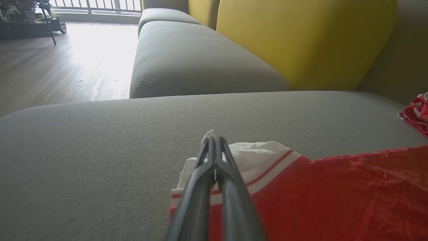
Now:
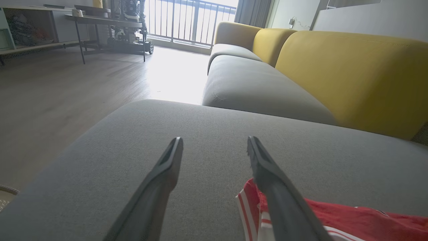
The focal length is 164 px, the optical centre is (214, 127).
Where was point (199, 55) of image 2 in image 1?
[129, 26]
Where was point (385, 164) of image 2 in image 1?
[351, 134]
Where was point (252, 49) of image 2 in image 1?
[188, 11]
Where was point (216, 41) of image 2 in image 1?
[145, 6]
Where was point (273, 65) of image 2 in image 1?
[213, 28]
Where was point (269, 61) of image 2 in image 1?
[208, 22]
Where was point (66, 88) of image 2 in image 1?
out of view
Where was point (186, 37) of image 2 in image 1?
[108, 5]
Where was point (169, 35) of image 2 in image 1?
[84, 5]
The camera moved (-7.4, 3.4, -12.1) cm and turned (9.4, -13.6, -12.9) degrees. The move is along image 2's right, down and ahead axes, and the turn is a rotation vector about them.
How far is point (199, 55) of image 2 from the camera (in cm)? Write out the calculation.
Same point in image 1: (129, 26)
Lens distortion: small
With the camera's turn undone = (129, 26) rotated by (-9.4, 13.6, 12.9) degrees = (196, 56)
Disparity in x = 196 - 199 = -3 px, too small to triangulate
Estimated depth: about 322.4 cm
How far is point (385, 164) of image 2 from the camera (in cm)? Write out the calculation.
Same point in image 1: (351, 134)
Lens distortion: too large to triangulate
Estimated depth: about 33.1 cm
